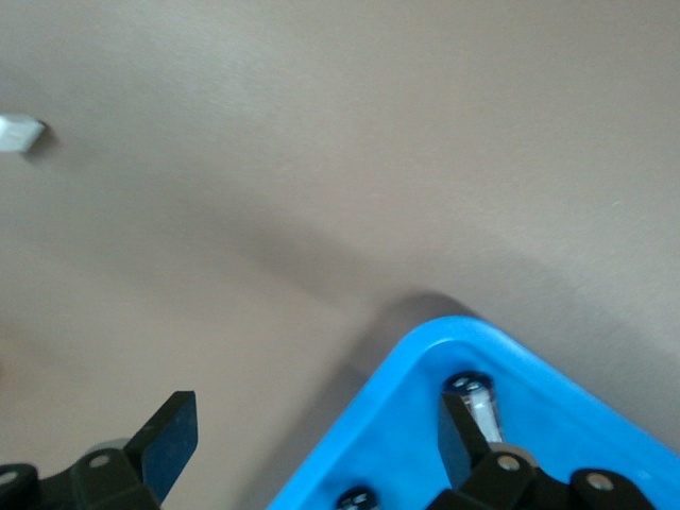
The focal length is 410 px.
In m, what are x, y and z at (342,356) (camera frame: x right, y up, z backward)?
(0.000, -0.061, -0.258)

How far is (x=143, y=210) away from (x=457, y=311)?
202 mm

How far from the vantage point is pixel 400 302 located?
249 mm

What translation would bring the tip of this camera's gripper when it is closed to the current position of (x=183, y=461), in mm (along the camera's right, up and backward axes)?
(-44, -7, 25)

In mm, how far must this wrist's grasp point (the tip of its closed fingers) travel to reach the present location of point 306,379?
101

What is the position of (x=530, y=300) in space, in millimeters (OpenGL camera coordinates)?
(110, -24, -241)

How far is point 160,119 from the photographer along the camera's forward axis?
0.244 meters

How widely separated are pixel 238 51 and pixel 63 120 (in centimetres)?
11.8

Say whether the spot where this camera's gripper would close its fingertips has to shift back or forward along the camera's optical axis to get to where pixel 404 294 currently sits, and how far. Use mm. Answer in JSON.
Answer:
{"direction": "forward", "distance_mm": 83}

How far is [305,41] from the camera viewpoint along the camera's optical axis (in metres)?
0.228

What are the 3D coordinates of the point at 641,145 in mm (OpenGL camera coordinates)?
(161, 62, -221)

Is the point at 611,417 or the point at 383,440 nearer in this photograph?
the point at 611,417

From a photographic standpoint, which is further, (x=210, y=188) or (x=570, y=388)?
(x=210, y=188)

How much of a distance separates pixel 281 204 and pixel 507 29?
0.156 metres

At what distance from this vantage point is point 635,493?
9.3 cm

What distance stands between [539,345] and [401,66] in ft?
0.593

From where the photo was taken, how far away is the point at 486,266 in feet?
0.787

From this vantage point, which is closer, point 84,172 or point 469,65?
point 469,65

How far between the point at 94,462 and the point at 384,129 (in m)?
0.200

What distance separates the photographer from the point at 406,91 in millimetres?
228

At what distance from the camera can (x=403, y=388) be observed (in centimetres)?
25.6

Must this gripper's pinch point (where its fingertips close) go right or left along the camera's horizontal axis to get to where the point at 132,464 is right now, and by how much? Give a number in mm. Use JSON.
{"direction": "left", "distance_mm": 46}

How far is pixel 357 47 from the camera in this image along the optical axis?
0.226 meters

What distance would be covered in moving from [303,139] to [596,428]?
0.738ft

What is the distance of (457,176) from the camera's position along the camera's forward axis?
0.233m
